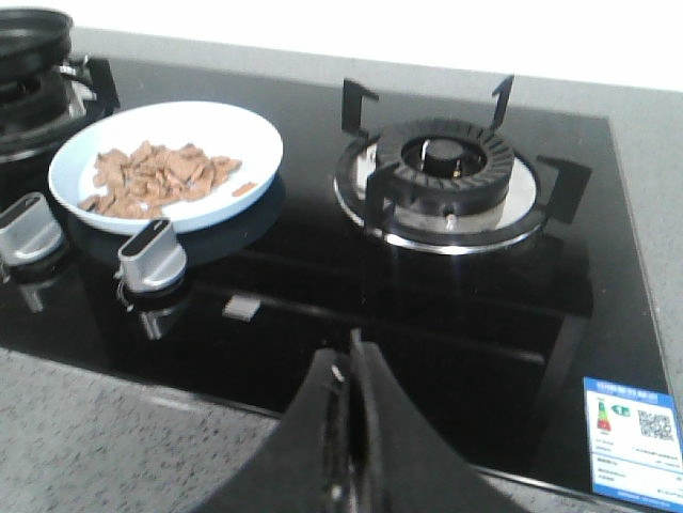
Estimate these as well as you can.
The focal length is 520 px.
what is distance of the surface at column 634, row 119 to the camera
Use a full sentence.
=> As far as I can tell, the surface at column 634, row 119 is 54.5 centimeters from the camera.
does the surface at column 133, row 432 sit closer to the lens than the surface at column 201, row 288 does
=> yes
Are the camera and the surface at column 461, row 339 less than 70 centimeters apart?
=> yes
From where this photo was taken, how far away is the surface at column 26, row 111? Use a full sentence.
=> The range from the camera to the surface at column 26, row 111 is 48.3 centimeters.
